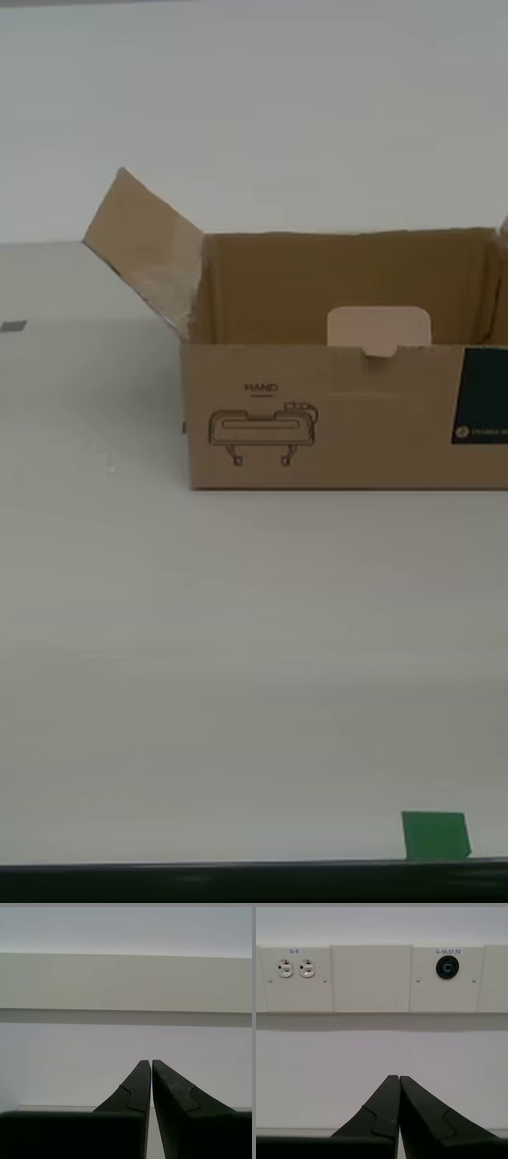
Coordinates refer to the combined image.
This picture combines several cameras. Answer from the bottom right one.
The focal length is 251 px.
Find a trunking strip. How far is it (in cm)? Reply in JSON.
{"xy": [372, 978], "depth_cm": 42.8}
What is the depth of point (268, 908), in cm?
42.6
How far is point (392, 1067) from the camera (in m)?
0.541
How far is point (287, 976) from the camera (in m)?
0.421
